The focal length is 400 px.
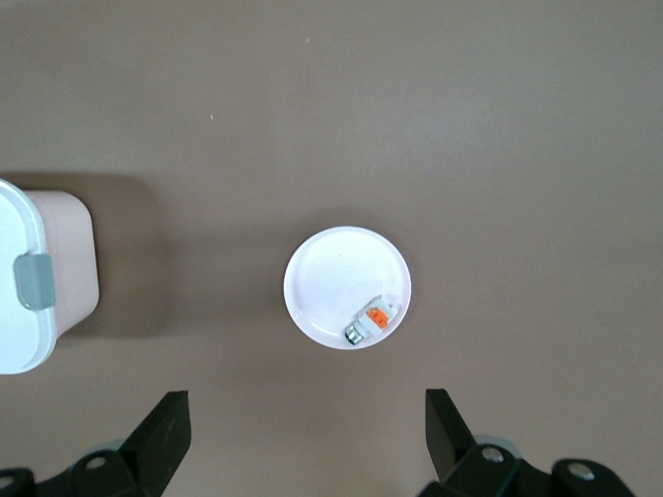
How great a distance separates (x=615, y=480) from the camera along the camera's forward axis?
0.09 m

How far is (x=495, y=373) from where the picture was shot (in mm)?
612

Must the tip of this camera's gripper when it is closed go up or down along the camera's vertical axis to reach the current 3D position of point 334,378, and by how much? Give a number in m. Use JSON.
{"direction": "down", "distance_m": 0.141}

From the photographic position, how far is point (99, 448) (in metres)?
0.67

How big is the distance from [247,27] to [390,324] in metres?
0.46

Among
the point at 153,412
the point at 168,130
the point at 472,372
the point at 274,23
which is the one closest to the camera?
the point at 153,412

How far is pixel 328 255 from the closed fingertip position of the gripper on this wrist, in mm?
426

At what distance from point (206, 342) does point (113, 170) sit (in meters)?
0.29

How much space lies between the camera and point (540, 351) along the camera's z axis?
602mm

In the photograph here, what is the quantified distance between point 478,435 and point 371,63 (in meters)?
0.58

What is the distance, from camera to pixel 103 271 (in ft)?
2.01

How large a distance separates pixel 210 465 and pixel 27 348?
0.35 m

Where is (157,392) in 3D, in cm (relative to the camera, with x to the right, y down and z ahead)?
(-28.6, 23.2, 64.7)

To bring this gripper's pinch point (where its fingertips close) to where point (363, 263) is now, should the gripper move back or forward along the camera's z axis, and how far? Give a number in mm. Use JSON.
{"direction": "forward", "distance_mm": 424}

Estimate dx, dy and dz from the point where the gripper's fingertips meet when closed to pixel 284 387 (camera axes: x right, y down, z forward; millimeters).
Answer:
(-67, 159, 471)

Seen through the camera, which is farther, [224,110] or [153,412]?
[224,110]

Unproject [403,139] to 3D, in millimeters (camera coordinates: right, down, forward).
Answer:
(97, -154, 554)

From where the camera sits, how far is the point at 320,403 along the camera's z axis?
63.6 centimetres

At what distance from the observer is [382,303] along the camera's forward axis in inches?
22.90

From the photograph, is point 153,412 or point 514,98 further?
point 514,98

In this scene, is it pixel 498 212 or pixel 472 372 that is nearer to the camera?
pixel 498 212

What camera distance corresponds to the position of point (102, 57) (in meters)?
0.55

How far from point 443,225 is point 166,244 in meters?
0.41

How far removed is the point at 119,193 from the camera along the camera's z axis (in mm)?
589

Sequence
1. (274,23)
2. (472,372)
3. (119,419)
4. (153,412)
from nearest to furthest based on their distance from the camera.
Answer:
(153,412)
(274,23)
(472,372)
(119,419)

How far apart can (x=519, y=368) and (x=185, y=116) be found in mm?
617

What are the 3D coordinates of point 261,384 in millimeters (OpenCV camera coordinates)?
(-115, 214, 636)
